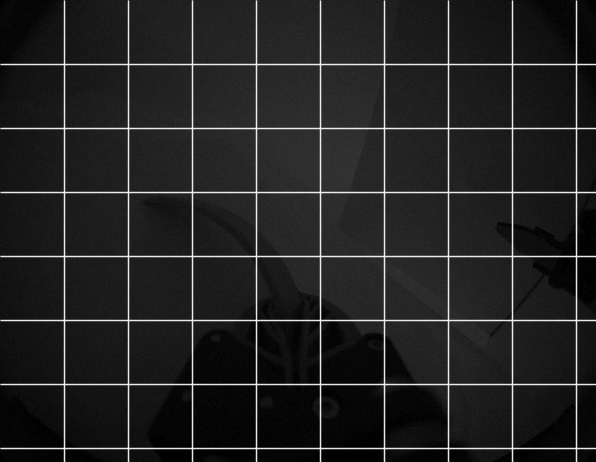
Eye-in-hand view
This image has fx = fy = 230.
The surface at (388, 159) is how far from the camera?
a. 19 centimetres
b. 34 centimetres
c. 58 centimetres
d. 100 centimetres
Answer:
c
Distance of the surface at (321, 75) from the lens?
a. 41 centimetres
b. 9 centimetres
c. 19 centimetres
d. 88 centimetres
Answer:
a
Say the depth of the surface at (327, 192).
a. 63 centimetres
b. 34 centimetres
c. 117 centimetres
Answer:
a
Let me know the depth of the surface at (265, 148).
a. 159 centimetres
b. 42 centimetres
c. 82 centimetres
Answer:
b
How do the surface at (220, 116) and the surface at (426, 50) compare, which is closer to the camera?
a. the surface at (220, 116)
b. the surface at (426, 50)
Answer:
a
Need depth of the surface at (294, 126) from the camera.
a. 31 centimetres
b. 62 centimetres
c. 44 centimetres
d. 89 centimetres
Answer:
c
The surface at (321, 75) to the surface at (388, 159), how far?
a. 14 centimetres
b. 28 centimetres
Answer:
b
